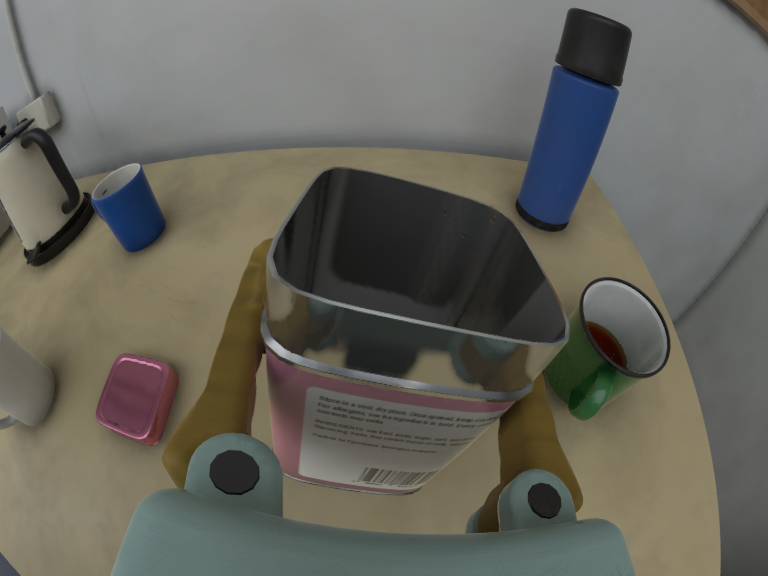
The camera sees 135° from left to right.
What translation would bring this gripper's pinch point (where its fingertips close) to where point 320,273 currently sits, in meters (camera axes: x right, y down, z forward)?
(-0.030, -0.010, 0.004)

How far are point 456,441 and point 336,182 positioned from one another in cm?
9.7

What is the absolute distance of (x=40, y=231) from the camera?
1.038ft

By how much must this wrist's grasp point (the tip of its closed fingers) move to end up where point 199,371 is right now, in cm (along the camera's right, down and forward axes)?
(-16.7, 7.1, 11.8)

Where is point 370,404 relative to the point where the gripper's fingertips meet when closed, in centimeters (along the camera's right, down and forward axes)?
(-0.6, 2.5, -5.9)

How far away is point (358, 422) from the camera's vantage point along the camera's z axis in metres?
0.084

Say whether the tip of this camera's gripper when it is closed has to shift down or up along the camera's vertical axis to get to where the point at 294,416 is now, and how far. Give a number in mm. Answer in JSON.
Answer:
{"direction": "down", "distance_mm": 33}

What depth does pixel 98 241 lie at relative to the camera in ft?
1.213

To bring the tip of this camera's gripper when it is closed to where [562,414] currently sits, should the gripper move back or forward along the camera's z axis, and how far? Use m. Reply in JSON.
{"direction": "forward", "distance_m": 0.095}

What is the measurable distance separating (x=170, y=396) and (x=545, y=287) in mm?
289

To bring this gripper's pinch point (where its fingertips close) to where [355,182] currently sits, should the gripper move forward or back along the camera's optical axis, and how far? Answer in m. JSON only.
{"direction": "back", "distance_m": 0.020}

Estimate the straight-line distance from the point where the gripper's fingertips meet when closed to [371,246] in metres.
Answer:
0.022

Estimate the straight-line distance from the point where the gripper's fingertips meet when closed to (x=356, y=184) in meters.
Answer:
0.047

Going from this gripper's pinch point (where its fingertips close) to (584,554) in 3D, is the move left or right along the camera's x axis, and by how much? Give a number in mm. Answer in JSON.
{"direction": "right", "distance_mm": 31}

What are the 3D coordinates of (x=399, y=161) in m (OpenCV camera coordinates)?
(0.023, -0.190, 0.467)

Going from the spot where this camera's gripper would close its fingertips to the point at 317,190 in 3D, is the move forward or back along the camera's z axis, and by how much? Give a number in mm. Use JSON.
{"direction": "back", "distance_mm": 31}

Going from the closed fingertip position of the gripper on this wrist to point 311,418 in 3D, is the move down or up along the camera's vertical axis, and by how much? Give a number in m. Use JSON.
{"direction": "down", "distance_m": 0.033}

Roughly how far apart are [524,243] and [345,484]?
0.393 feet

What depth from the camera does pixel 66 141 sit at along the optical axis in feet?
1.541

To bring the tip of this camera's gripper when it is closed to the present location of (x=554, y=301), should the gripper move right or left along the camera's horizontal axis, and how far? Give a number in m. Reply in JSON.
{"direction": "right", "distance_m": 0.043}
